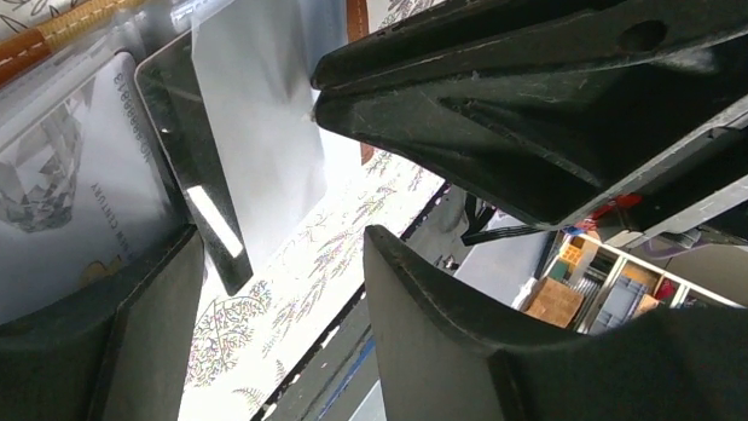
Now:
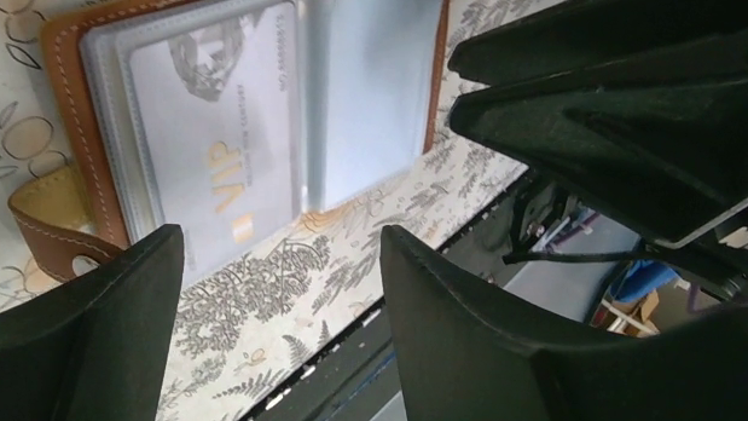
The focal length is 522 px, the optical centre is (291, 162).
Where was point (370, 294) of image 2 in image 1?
[325, 317]
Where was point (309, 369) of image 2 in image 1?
[270, 408]
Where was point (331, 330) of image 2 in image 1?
[287, 365]
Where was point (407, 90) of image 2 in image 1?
hidden
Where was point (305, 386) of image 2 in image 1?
out of view
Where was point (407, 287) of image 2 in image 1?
on the gripper
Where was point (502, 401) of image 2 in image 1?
on the gripper
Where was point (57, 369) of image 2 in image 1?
on the gripper
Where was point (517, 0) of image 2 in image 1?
out of view
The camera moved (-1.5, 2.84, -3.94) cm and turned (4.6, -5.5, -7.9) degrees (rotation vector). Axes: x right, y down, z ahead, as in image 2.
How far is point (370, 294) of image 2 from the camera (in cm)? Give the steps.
Match in image 1: (325, 317)
Lens distortion: small
Without the rotation = (325, 317) rotated by (-4.6, 5.5, 7.9) degrees = (352, 372)
Parallax in y = 372 - 294 = 78 px
Pixels from centre = 372 - 162 = 210 px
Depth = (focal length · move down - pixels from centre · move ahead) / parallax = (522 · 2.84 - 210 · (-3.94)) / 78 = (1482.48 - (-827.4)) / 78 = 2309.88 / 78 = 29.6 cm
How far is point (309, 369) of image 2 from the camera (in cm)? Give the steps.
Match in image 1: (270, 408)
Lens distortion: small
Without the rotation = (270, 408) rotated by (-4.6, 5.5, 7.9) degrees = (282, 459)
Parallax in y = 459 - 369 = 90 px
Pixels from centre = 459 - 162 = 297 px
Depth = (focal length · move down - pixels from centre · move ahead) / parallax = (522 · 2.84 - 297 · (-3.94)) / 90 = (1482.48 - (-1170.18)) / 90 = 2652.66 / 90 = 29.5 cm
